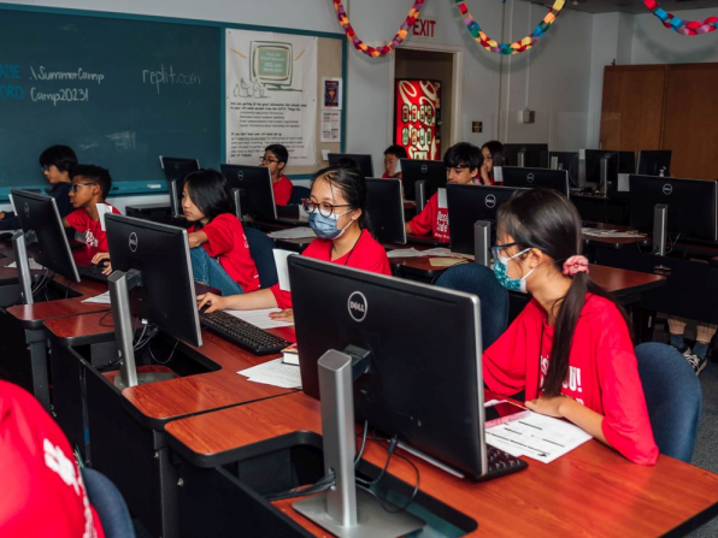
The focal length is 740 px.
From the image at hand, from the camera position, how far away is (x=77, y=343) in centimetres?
227

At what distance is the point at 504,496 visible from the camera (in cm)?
128

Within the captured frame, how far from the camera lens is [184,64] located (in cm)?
571

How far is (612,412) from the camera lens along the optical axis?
1461mm

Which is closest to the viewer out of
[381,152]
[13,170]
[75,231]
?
[75,231]

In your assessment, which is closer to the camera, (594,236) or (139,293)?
(139,293)

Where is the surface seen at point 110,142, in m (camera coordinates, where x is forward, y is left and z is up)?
(5.48, 1.84, 0.94)

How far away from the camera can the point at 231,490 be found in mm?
1416

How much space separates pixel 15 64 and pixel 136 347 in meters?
3.64

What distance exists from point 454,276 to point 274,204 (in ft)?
8.80

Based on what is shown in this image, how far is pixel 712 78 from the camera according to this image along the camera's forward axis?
787 cm

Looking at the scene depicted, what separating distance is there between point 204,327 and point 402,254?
1.61 meters

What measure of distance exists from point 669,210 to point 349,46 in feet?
11.7

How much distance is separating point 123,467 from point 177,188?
3.61m

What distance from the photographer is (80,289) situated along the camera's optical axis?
3050 mm

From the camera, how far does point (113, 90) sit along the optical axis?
542 cm

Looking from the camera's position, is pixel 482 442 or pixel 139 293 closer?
pixel 482 442

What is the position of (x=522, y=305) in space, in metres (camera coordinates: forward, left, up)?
(3.29, -0.72, -0.16)

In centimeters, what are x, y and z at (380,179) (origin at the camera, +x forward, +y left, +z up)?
(392, -11, 47)

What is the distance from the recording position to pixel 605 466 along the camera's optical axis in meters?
1.41

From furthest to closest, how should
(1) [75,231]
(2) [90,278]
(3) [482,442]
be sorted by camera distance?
(1) [75,231] > (2) [90,278] > (3) [482,442]

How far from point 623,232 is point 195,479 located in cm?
371
